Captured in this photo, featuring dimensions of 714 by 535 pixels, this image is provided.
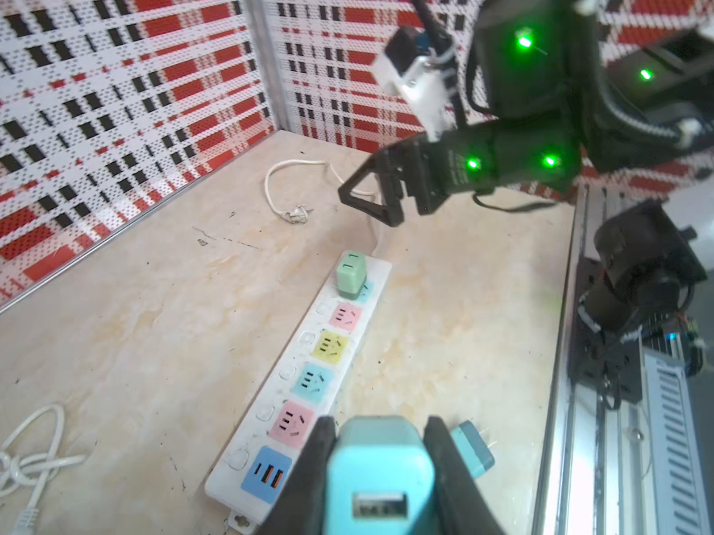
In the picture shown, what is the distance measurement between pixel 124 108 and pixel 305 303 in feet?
1.591

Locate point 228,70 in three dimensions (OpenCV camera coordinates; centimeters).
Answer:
(-28.7, -41.8, 69.9)

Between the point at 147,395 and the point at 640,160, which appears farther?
the point at 147,395

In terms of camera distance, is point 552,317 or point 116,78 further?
point 116,78

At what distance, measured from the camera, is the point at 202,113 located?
68.6cm

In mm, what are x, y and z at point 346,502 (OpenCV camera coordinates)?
(-2, 49, 68)

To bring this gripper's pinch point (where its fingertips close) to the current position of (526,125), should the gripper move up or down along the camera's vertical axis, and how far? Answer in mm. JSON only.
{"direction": "up", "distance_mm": 151}

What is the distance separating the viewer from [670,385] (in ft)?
1.040

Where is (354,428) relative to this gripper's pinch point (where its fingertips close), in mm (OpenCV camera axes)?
(-8, -7, -11)

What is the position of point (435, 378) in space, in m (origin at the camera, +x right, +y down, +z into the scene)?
(0.094, 0.122, 0.351)

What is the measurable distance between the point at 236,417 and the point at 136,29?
623mm

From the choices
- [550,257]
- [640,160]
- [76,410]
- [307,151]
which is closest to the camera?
[640,160]

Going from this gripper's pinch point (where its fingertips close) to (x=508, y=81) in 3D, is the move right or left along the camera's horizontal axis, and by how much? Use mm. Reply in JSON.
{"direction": "right", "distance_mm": 95}

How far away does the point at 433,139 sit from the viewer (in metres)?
0.266

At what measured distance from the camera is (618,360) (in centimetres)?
33.0

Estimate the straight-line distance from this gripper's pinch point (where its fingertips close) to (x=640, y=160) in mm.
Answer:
233

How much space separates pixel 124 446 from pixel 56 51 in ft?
1.751

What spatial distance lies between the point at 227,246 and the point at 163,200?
0.851 feet

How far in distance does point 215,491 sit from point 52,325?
0.358 m

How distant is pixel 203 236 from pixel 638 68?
1.921 ft

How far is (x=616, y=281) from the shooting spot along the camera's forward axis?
0.280 m

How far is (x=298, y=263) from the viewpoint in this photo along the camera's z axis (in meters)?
0.488

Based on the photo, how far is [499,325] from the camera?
1.271 ft

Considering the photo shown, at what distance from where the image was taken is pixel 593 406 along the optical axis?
31.4 centimetres

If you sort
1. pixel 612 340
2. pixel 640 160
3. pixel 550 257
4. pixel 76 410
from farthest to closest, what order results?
pixel 550 257, pixel 76 410, pixel 612 340, pixel 640 160

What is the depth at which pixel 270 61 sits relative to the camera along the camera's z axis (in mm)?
750

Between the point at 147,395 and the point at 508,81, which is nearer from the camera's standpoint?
the point at 508,81
